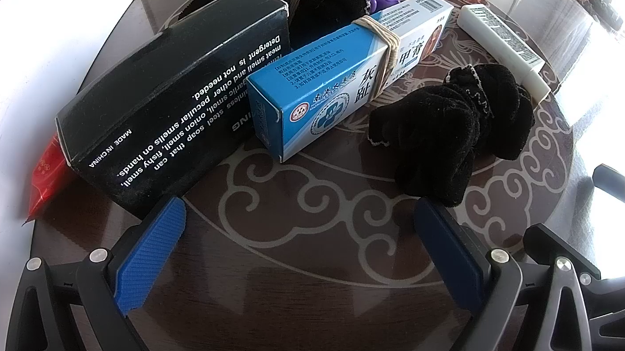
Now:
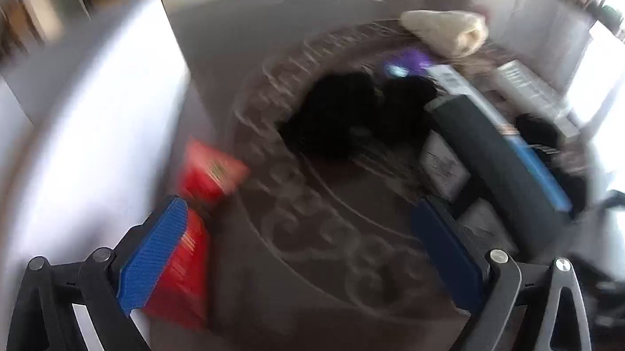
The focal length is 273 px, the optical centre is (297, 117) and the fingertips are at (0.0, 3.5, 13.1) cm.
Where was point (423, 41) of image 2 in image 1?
out of view
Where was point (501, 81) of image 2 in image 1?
[465, 18]
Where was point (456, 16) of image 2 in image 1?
out of view
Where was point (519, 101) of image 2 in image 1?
[486, 43]
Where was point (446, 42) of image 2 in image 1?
out of view
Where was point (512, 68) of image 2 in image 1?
[480, 9]
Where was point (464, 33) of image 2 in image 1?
out of view
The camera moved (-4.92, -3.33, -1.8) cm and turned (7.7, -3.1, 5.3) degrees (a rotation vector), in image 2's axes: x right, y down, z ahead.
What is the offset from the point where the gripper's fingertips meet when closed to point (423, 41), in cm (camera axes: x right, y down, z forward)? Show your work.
In image 1: out of view, so can't triangulate
Depth by eye ~ 25.9 cm
Right of the camera ~ 13.3 cm
Down from the camera ~ -8.1 cm
From the fingertips = (right, down, depth) - fingertips = (13.3, -8.1, 25.9) - (0.0, 3.5, 13.1) = (13.3, -11.6, 12.8) cm
Between the fingers? no
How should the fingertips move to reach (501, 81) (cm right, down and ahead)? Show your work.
In image 1: (465, 18)
Lens distortion: too large to triangulate
Depth by eye ~ 19.4 cm
Right of the camera ~ 18.4 cm
Down from the camera ~ -3.3 cm
From the fingertips = (right, down, depth) - fingertips = (18.4, -3.3, 19.4) - (0.0, 3.5, 13.1) = (18.4, -6.8, 6.3) cm
Between the fingers? no
